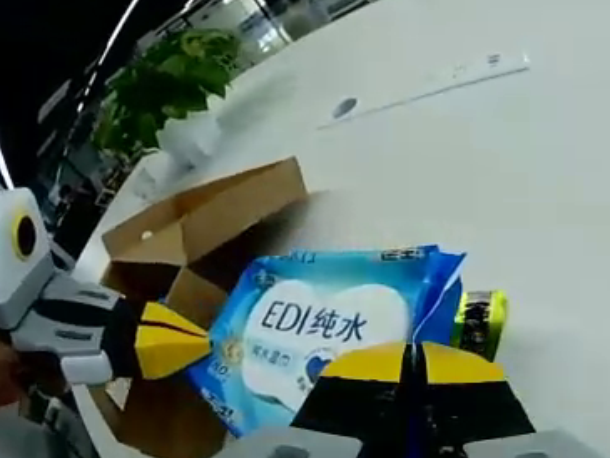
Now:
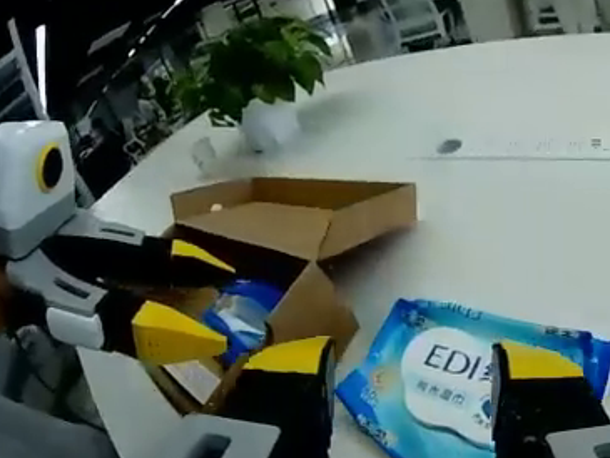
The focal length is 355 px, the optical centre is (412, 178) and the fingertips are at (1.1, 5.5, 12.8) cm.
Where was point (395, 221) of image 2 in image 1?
[279, 199]
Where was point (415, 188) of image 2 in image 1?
[295, 162]
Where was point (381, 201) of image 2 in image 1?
[251, 184]
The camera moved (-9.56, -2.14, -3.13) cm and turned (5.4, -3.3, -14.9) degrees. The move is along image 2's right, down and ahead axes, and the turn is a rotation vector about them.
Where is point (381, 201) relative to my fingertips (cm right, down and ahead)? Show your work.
In image 1: (251, 184)
Lens distortion: too large to triangulate
Estimated depth ≈ 32.0 cm
Right of the camera = (x − centre x) × depth ÷ focal length = (381 − 412) × 32.0 ÷ 355 = -2.8 cm
Down from the camera = (y − centre y) × depth ÷ focal length = (201 − 178) × 32.0 ÷ 355 = 2.1 cm
Offset = (right, down, depth) − fingertips = (-2.8, 2.1, 32.0) − (1.1, 5.5, 12.8) = (-3.9, -3.4, 19.2) cm
Between the fingers? no
